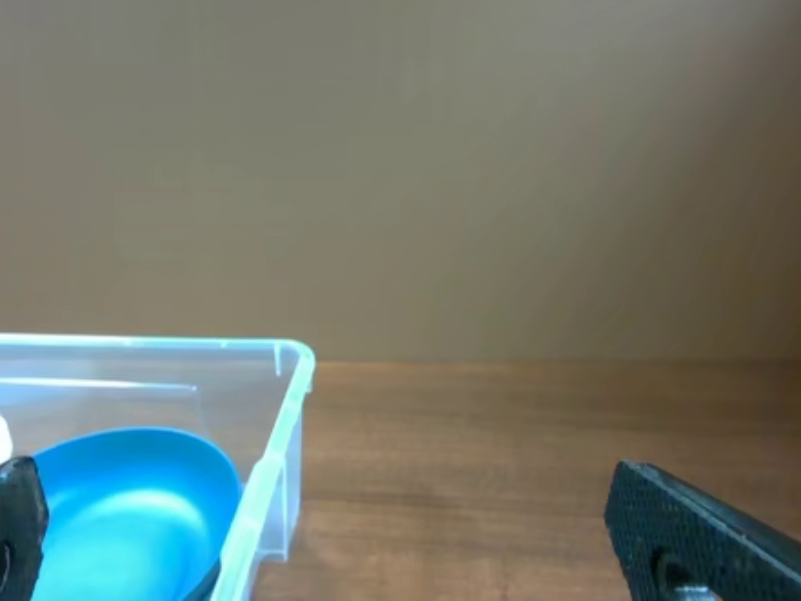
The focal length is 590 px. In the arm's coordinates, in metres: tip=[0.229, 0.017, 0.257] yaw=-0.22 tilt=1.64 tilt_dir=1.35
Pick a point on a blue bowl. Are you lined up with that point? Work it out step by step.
Blue bowl: at (131, 500)
Where the gripper would land if lowered vertically: below the image
Offset right in the image ≈ -0.166 m
Offset up in the image ≈ 0.270 m
Image right, in the arm's axes = (cos(yaw), sin(yaw)) = (cos(-0.22), sin(-0.22)) = (0.976, -0.218)
Image up, in the arm's axes = (-sin(yaw), cos(yaw)) = (0.218, 0.976)
Move = offset right × image right + offset up × image up = -0.166 × (0.976, -0.218) + 0.270 × (0.218, 0.976) = (-0.103, 0.300) m
Goal = tip + move = (0.229, 0.017) + (-0.103, 0.300) = (0.126, 0.317) m
Distance to move = √((-0.103)² + 0.300²) = 0.317 m
Lined up (within 0.02 m)? 0.317 ≥ 0.02, so no
